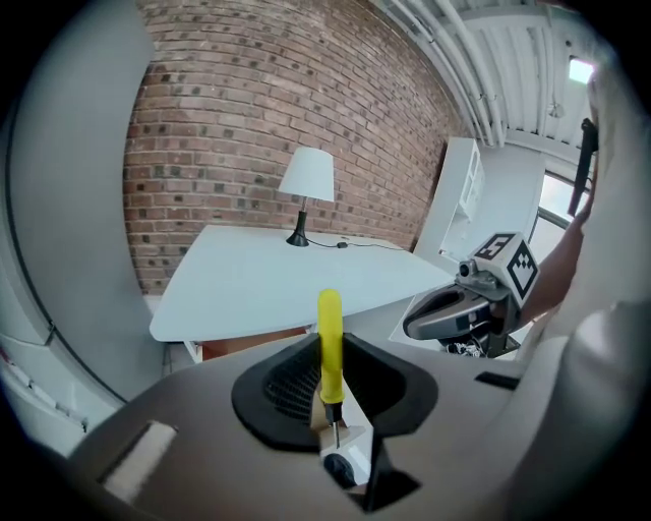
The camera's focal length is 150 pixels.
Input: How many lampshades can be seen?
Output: Just one
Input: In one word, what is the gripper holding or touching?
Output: Screwdriver
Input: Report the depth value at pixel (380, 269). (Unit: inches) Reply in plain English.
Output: 24.4 in or so.
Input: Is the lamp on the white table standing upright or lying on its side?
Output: The lamp is standing upright.
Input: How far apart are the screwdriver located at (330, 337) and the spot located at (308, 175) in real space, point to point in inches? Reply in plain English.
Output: roughly 20.0 in
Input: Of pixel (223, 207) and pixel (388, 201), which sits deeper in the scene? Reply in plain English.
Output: That would be pixel (388, 201).
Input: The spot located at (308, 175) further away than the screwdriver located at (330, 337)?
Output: Yes
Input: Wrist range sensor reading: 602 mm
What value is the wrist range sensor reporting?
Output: The wrist range sensor reads 602 mm.
